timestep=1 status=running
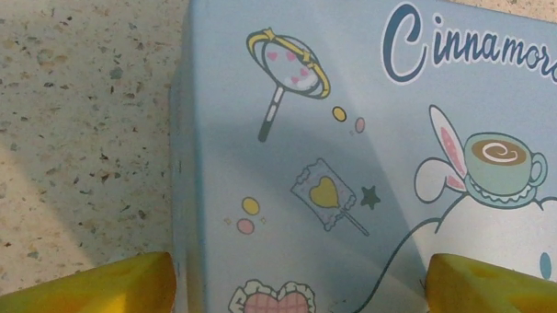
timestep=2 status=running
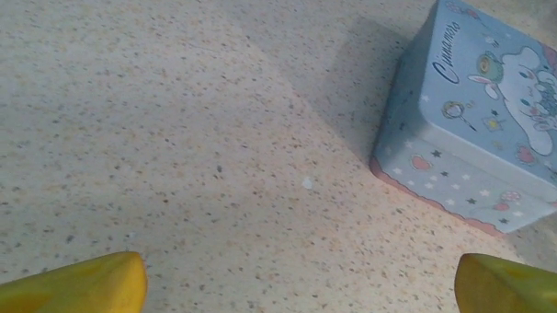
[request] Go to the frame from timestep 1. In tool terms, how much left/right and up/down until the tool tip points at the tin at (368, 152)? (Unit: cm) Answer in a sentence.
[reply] The sideways and vertical offset from the gripper's axis to the tin at (368, 152) is 1.6 cm to the right and 3.1 cm up.
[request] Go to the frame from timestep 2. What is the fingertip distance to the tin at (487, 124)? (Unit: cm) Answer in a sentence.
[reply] The distance from the fingertips to the tin at (487, 124) is 19.9 cm.
